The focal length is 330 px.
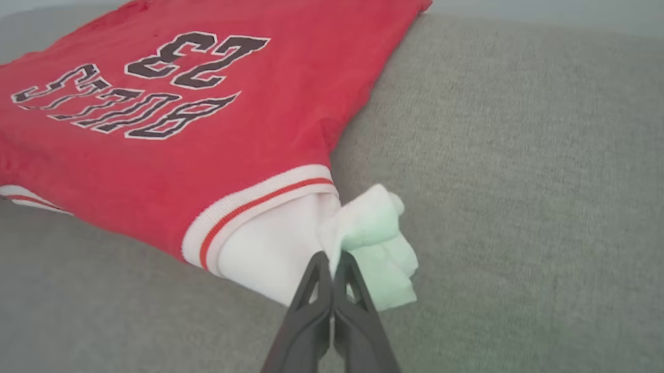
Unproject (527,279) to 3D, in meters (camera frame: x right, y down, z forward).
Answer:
(0.098, 0.047, 0.161)

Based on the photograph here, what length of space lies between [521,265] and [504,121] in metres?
0.094

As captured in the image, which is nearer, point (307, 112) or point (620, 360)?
point (620, 360)

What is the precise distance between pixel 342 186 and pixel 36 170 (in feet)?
0.614

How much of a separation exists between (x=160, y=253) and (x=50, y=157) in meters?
0.086

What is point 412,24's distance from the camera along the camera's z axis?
0.283 metres

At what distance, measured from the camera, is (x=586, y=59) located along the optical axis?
0.769 feet

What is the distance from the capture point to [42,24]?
438 mm

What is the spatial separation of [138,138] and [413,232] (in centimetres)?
17.1

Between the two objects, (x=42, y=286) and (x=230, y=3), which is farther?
(x=230, y=3)

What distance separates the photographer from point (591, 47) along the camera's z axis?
0.243 m

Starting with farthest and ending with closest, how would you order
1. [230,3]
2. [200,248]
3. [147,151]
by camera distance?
[230,3] → [147,151] → [200,248]

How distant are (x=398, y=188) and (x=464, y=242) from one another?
4.7 centimetres

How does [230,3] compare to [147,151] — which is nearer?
[147,151]

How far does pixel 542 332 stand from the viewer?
15.0cm

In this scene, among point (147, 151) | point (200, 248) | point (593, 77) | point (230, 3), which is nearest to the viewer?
point (200, 248)

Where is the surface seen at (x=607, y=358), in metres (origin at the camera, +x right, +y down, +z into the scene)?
(0.125, 0.078, 0.141)

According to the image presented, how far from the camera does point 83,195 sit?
0.177 meters

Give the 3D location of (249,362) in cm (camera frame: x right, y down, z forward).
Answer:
(-4.3, 9.1, 16.3)

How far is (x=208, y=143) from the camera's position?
191mm

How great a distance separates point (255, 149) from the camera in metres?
0.183

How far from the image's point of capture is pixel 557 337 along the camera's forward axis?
14.8cm

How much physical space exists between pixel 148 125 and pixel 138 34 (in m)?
0.188
